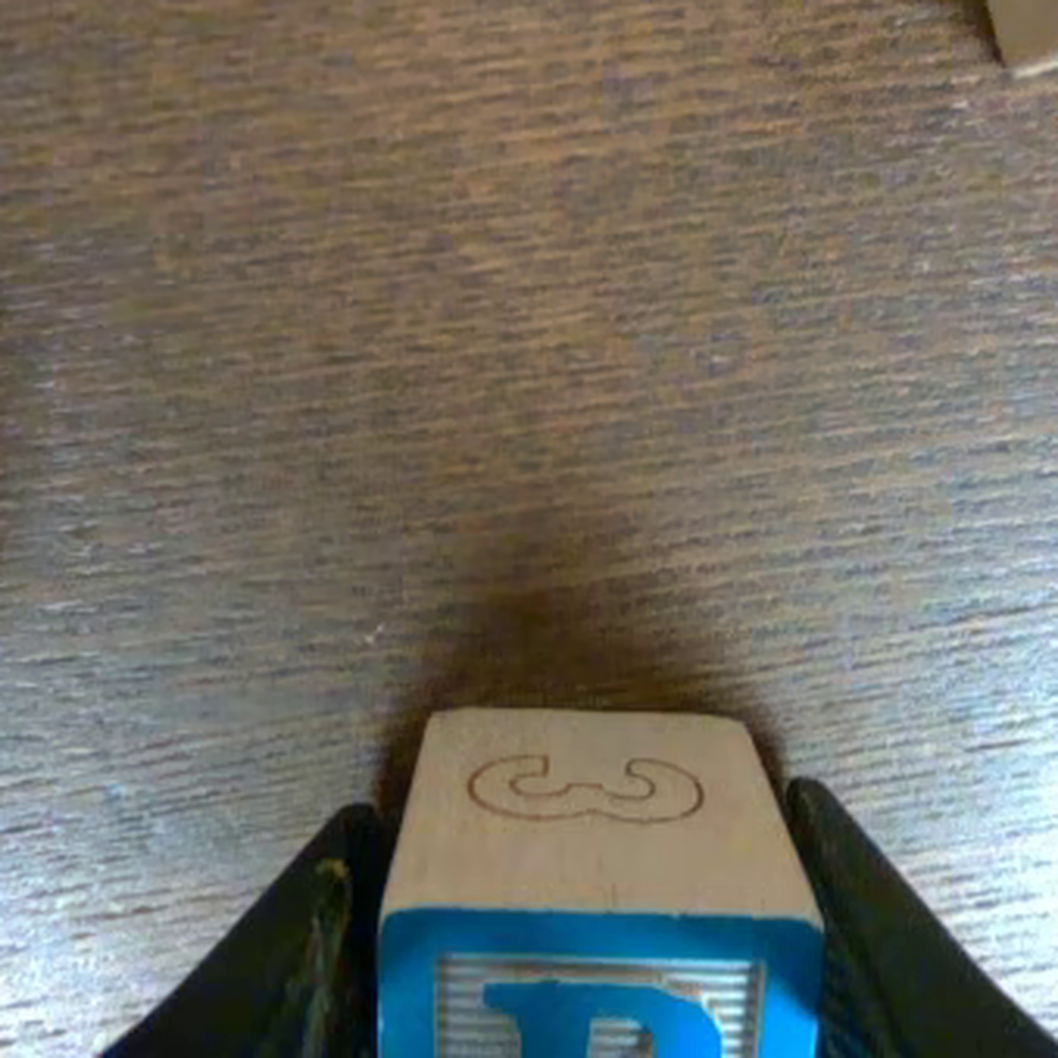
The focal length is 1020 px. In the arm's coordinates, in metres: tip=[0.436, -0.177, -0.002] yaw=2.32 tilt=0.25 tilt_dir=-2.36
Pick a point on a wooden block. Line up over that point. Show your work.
Wooden block: at (597, 922)
Where the gripper would land: (544, 858)
Gap right in the picture ~ 0.004 m
Gap up in the picture ~ 0.009 m, ignoring height (the point only appears below the landing spot because of the viewpoint)
Picture right, in the arm's axes = (cos(yaw), sin(yaw)) = (cos(2.32), sin(2.32)) = (-0.681, 0.732)
Picture up, in the arm's axes = (-sin(yaw), cos(yaw)) = (-0.732, -0.681)
Move = gap right * picture right + gap up * picture up = 0.004 * (-0.681, 0.732) + 0.009 * (-0.732, -0.681) = (-0.009, -0.003) m
New position = tip + move = (0.436, -0.177) + (-0.009, -0.003) = (0.427, -0.180) m
Distance to move = sqrt((-0.009)**2 + (-0.003)**2) = 0.009 m
Already lined up (within 0.02 m)? 0.009 < 0.02, so yes
